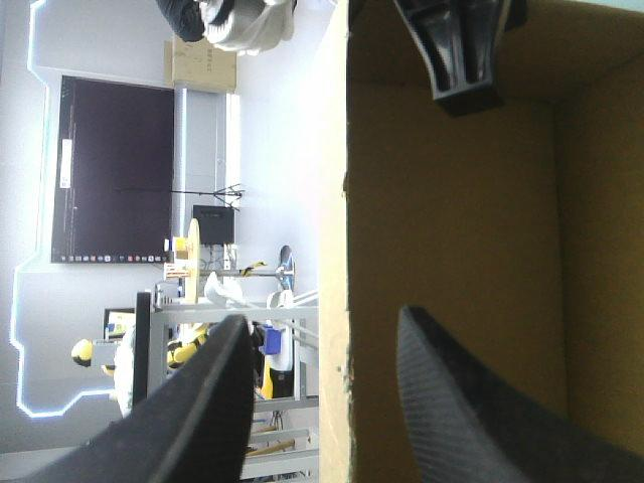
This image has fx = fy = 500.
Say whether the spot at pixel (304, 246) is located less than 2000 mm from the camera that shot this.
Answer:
no
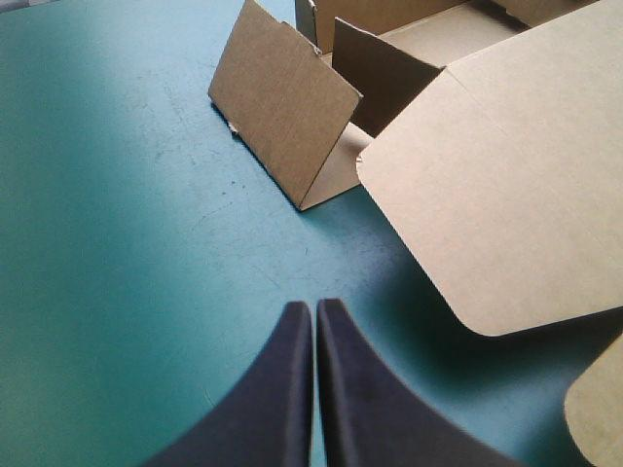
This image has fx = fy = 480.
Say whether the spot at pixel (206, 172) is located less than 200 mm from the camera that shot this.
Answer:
no
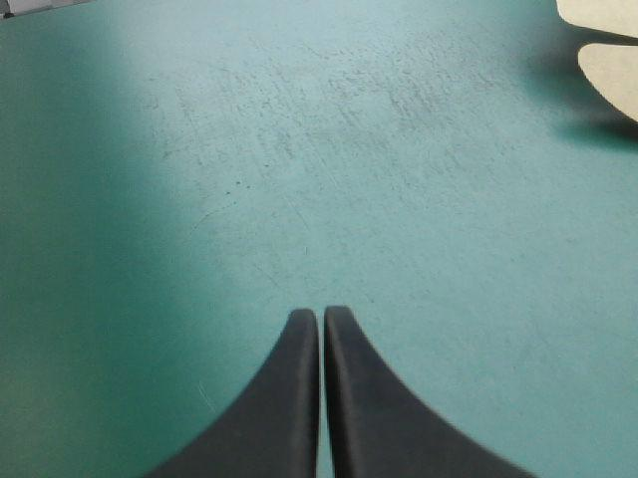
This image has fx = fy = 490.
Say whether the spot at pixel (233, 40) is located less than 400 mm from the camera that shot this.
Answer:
no
